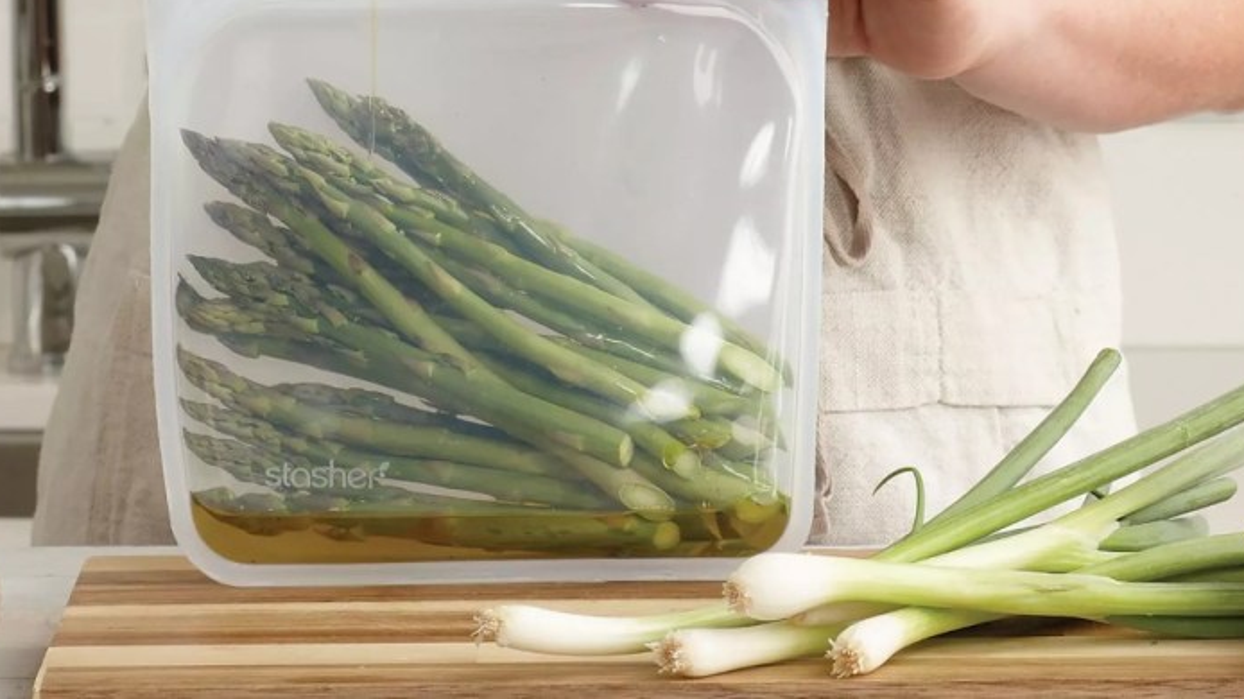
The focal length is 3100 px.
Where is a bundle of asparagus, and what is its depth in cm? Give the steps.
Pixel: (461, 361)
Edge pixels: (192, 258), (784, 495)
Span in the image = sqrt((784 - 192)^2 + (495 - 258)^2) = 638 px
Physical span: about 18.1 cm
Distance from the camera = focal length * physical span / span in the image = 3100 * 18.1 / 638 = 87.9 cm
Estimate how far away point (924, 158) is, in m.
1.071
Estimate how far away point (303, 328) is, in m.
0.878
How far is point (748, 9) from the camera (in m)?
0.880
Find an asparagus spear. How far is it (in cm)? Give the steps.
Pixel: (517, 375)
Edge pixels: (198, 264), (696, 457)
Span in the image = sqrt((696 - 198)^2 + (457 - 264)^2) = 534 px
Physical span: about 15.2 cm
Distance from the camera = focal length * physical span / span in the image = 3100 * 15.2 / 534 = 88.2 cm
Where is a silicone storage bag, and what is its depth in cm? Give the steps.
Pixel: (483, 260)
Edge pixels: (155, 185), (816, 330)
Span in the image = sqrt((816 - 155)^2 + (330 - 185)^2) = 677 px
Physical span: about 19.2 cm
Distance from the camera = focal length * physical span / span in the image = 3100 * 19.2 / 677 = 87.9 cm
